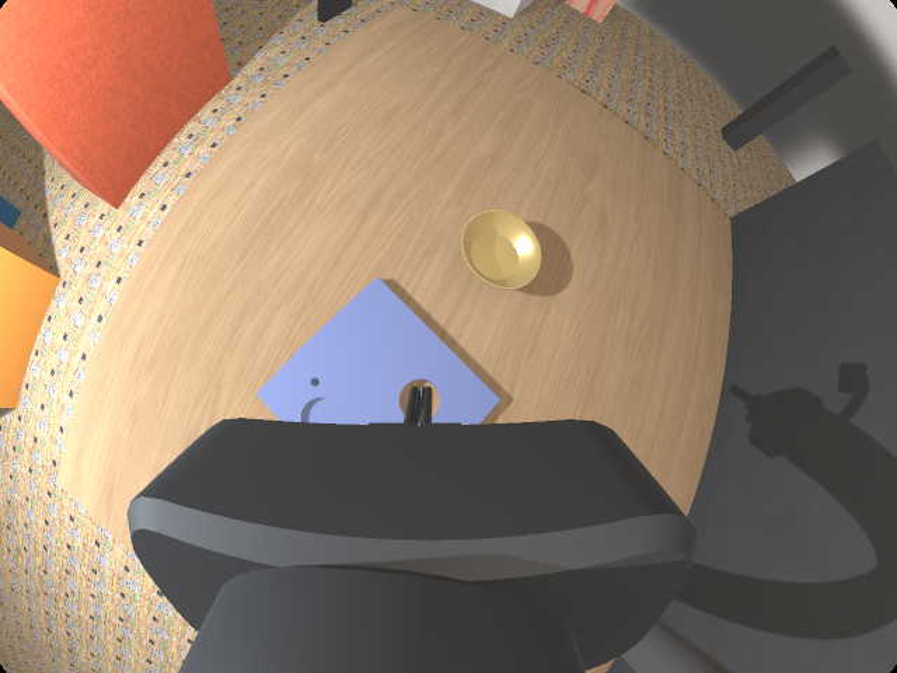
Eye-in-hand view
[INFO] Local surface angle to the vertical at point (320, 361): 90 degrees
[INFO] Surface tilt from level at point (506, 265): 0 degrees
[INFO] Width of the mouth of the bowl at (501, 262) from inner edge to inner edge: 0.108 meters
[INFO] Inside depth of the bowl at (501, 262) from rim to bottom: 0.027 meters
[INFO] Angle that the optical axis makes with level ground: 73 degrees
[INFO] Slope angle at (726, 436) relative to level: 90 degrees
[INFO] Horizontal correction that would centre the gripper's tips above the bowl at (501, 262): 0.233 meters
